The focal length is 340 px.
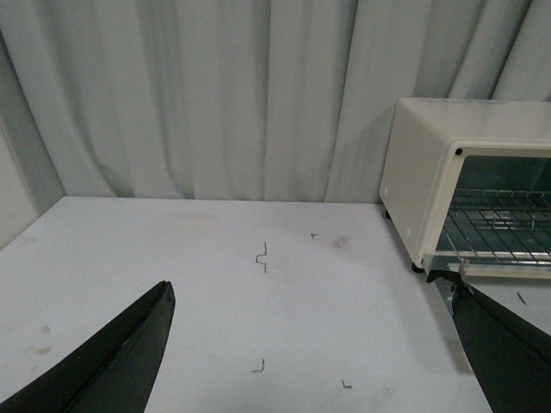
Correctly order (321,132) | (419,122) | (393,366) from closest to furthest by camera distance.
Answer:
(393,366), (419,122), (321,132)

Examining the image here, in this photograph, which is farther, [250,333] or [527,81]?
[527,81]

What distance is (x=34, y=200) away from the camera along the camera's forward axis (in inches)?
22.79

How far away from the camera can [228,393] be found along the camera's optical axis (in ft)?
1.106

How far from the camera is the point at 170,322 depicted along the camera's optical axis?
0.099m

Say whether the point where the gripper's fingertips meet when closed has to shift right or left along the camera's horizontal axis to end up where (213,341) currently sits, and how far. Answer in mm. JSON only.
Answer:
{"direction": "left", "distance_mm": 78}

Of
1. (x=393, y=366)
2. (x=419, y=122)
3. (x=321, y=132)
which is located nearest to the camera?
(x=393, y=366)

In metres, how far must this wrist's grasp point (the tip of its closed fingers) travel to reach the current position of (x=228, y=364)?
0.304

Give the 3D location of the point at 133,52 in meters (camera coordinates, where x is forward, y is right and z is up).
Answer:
(0.489, -0.203, 0.229)

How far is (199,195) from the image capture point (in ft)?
2.102

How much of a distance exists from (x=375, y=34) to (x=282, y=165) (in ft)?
0.797

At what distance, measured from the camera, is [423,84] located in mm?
528

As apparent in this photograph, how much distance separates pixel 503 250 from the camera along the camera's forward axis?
475 millimetres

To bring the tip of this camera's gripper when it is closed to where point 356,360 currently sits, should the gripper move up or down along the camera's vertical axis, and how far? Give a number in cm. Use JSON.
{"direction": "down", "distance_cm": 14.0}

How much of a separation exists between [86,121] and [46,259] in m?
0.231

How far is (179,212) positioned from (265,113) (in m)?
0.232

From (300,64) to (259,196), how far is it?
24.2 centimetres

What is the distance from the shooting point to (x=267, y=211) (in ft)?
2.048

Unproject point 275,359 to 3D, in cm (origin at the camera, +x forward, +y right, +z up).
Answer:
(37.1, 0.0, -16.0)

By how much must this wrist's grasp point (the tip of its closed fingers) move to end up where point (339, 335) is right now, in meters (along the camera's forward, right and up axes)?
(0.297, 0.066, -0.124)

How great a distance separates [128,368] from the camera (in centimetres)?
7.6

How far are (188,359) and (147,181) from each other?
14.05 inches

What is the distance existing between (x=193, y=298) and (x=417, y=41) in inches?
18.54

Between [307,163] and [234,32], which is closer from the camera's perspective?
[234,32]

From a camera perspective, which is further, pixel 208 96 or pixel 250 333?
pixel 208 96

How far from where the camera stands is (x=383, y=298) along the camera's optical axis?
0.447m

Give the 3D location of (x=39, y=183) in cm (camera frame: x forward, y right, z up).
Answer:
(58.7, -40.7, 4.8)
